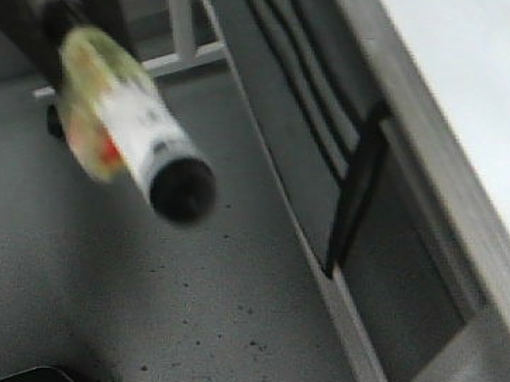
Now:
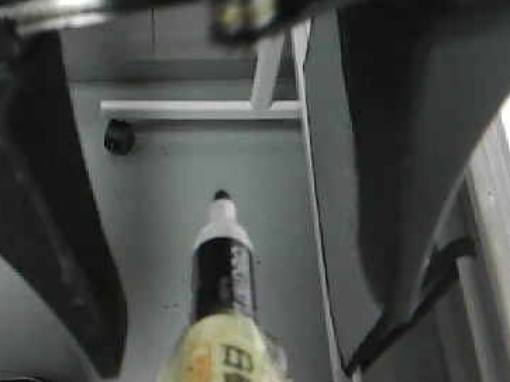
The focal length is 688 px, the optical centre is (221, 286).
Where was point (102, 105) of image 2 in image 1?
[35, 94]
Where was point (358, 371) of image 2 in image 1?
[337, 267]
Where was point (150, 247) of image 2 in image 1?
[122, 219]
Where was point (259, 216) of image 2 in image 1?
[218, 161]
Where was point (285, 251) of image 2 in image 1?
[251, 188]
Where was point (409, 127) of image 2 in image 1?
moved
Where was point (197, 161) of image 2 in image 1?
hidden
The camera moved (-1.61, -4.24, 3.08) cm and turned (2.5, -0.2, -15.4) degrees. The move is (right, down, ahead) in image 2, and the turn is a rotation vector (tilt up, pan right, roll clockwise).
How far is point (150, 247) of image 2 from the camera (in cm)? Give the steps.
Same point in image 1: (122, 219)
Lens distortion: small
Without the rotation = (122, 219) rotated by (-2.5, 0.2, 15.4) degrees = (142, 225)
Parallax in y = 225 − 247 = -22 px
Pixels from centre = 225 − 286 = -61 px
Depth = (focal length × move down − pixels from centre × move ahead) ÷ parallax = (688 × (-4.24) − (-61) × 3.08) ÷ (-22) = (-2917.12 − (-187.88)) ÷ (-22) = -2729.24 ÷ (-22) = 124.1 cm
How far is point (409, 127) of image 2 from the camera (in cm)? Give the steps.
Same point in image 1: it moved, so can't triangulate
Estimated depth ≈ 11.3 cm
